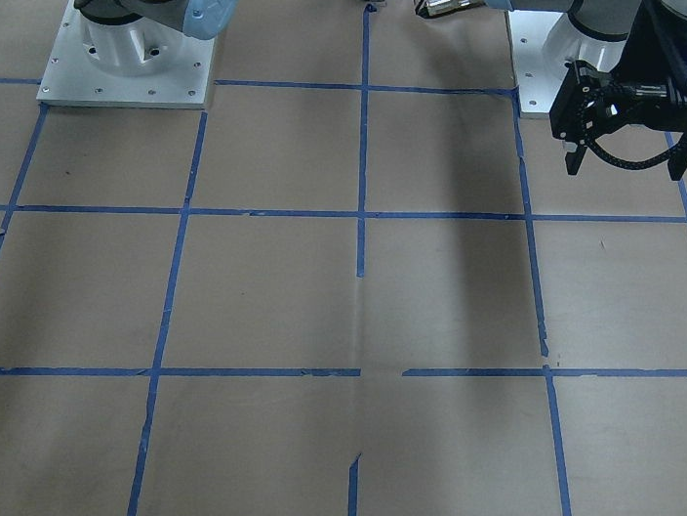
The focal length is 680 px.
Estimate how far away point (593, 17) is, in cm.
100.2
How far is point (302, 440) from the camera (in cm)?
80.2
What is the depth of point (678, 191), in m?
1.018
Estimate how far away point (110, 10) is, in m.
0.974
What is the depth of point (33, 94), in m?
1.049
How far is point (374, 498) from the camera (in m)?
0.776
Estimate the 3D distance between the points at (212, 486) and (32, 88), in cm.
70.0
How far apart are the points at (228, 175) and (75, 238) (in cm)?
22.4
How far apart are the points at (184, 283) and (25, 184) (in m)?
0.295
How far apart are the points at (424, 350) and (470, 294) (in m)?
0.102
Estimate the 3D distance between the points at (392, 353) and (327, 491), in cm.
18.6
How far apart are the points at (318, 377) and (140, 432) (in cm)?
21.6
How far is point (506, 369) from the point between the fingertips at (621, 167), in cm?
34.4
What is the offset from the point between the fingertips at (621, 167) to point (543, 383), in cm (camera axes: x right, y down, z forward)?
-2.0, 23.3, 25.8
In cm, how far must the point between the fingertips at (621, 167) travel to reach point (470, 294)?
34.9
